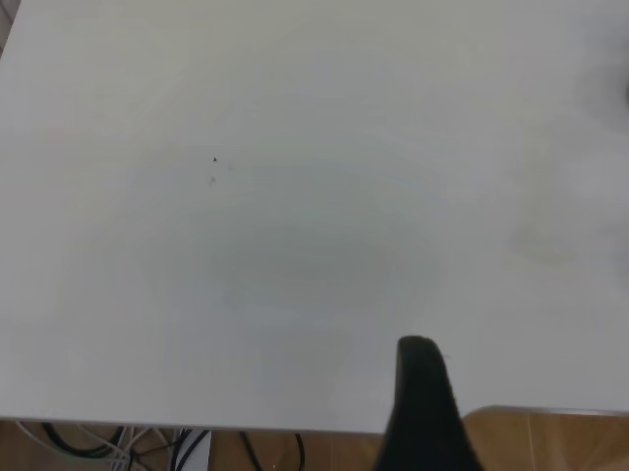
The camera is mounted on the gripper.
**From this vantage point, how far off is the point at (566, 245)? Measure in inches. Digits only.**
20.7

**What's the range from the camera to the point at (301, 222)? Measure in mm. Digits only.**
523

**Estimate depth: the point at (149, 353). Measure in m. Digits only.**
0.467

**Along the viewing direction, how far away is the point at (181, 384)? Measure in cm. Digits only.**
45.8

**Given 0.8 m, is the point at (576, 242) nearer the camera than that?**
Yes

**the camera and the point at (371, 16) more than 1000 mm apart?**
No

